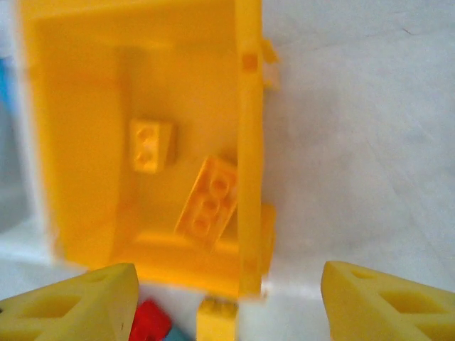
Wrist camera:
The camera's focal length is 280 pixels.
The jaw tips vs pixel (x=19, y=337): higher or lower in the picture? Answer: Higher
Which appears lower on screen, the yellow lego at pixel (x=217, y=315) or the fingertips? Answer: The yellow lego at pixel (x=217, y=315)
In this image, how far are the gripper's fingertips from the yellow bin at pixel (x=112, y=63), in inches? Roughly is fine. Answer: 6 inches
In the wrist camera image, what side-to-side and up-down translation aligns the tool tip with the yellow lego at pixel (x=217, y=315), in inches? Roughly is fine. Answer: Left: 0 inches, down: 5 inches
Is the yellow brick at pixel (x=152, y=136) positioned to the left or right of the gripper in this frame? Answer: Left
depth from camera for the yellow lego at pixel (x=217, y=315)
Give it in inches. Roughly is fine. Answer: 9 inches
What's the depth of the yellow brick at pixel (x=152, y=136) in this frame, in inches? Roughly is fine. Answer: 7 inches
